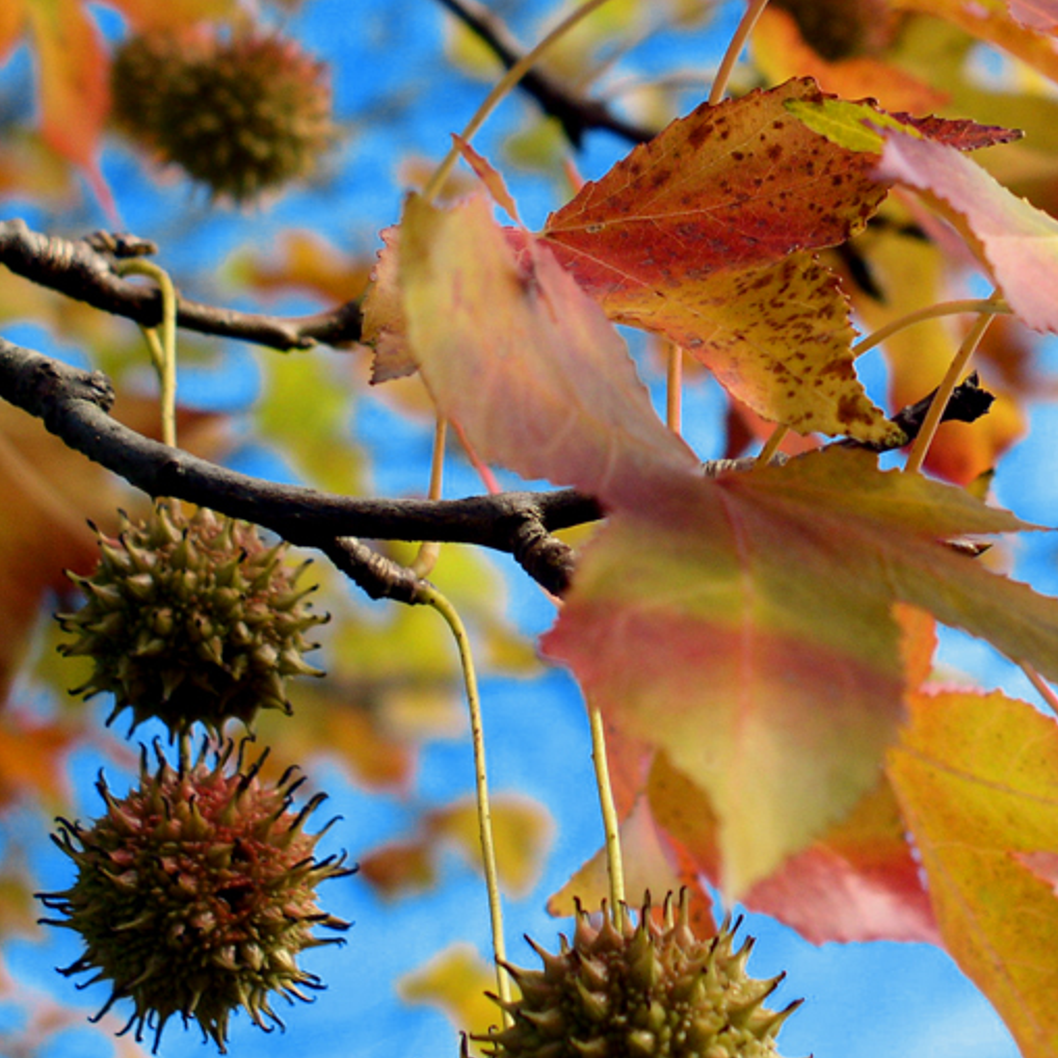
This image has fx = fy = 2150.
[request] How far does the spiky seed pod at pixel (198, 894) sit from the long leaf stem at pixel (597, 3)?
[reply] 12.1 cm
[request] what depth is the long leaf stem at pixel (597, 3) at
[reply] 28.0 cm
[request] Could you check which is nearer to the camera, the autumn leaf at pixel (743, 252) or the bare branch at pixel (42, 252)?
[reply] the autumn leaf
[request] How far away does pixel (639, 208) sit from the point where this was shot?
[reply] 22.0 cm
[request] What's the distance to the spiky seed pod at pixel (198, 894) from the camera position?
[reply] 24.0 cm
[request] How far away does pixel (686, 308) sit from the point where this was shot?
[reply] 21.8 cm
